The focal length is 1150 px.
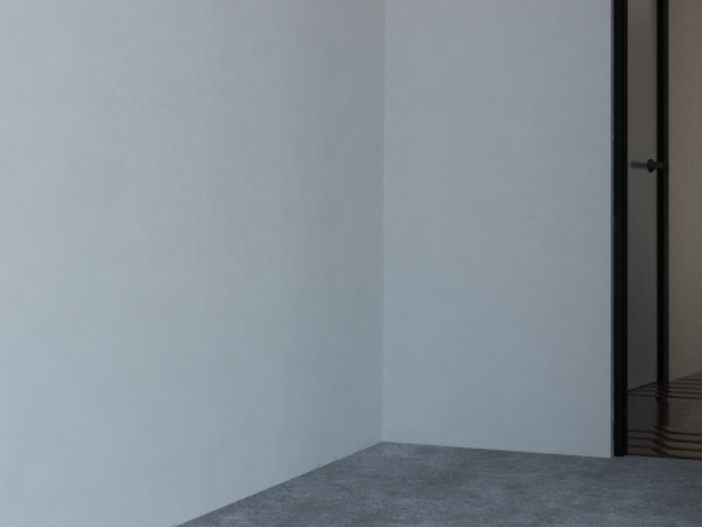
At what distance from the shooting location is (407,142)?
12.2 ft

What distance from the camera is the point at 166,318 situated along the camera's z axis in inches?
110

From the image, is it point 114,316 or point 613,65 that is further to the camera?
point 613,65

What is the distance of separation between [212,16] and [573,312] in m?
1.40

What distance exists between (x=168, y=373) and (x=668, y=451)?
1.61m

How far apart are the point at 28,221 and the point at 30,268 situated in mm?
93

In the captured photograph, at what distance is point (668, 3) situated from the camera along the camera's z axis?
496cm

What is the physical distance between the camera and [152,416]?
108 inches

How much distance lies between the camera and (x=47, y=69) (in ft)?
7.93

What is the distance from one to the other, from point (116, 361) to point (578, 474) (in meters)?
1.36

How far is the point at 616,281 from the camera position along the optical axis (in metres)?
3.45

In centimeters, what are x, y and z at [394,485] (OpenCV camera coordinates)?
(12, 60, 318)

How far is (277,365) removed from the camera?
3220mm

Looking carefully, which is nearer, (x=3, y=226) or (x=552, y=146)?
(x=3, y=226)

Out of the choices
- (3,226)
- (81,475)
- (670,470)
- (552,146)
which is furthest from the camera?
(552,146)

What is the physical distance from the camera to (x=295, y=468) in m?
3.32

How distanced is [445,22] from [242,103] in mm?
920

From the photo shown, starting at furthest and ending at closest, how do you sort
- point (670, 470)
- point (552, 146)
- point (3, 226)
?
point (552, 146), point (670, 470), point (3, 226)

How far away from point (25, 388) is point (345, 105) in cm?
147

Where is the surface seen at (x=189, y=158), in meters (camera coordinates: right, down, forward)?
(-0.38, -0.25, 2.84)

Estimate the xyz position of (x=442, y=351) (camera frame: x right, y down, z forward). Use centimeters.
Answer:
(30, 28, 370)

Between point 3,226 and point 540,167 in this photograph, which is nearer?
point 3,226

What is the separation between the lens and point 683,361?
5.16 meters
